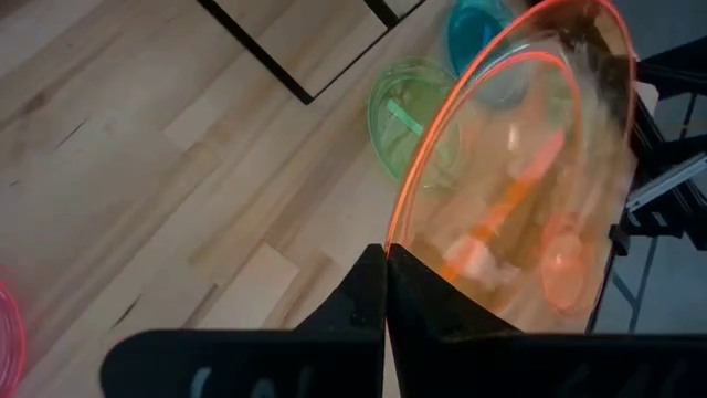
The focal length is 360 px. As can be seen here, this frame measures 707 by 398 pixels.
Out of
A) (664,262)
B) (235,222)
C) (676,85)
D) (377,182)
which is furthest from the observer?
(664,262)

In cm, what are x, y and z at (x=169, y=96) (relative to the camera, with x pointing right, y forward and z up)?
(-14.9, 28.3, 8.4)

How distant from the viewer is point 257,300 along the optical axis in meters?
0.30

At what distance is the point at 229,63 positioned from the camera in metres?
0.31

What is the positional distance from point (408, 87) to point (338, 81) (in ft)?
0.29

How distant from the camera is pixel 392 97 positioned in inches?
15.43

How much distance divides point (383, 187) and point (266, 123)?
0.442ft

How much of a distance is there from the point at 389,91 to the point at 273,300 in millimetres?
247

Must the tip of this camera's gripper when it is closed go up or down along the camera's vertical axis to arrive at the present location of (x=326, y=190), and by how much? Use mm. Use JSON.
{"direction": "up", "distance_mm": 31}

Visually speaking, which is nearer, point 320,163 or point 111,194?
point 111,194

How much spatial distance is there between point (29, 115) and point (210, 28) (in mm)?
147

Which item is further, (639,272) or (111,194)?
(639,272)

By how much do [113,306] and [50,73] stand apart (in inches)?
6.68

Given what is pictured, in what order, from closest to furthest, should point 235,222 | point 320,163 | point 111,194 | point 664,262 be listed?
point 111,194 < point 235,222 < point 320,163 < point 664,262

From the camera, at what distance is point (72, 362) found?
0.787 feet

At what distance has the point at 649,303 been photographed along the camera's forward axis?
7.854ft

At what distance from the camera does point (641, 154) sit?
65.7 centimetres

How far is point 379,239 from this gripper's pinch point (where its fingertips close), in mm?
261

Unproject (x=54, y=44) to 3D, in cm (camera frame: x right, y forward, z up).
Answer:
(-21.2, 25.0, 11.1)

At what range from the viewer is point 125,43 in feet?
0.89

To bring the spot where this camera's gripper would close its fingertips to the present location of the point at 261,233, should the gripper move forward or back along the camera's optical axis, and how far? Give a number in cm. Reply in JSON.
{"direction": "forward", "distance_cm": 20.1}

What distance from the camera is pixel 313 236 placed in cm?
33.4

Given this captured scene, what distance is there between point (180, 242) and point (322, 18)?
25.3cm

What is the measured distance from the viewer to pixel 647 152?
0.65 m

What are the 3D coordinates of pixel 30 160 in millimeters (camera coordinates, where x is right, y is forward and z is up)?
(-219, 238, 28)

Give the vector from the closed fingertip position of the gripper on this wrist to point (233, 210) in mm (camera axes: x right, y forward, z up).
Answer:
(-113, 191, 12)
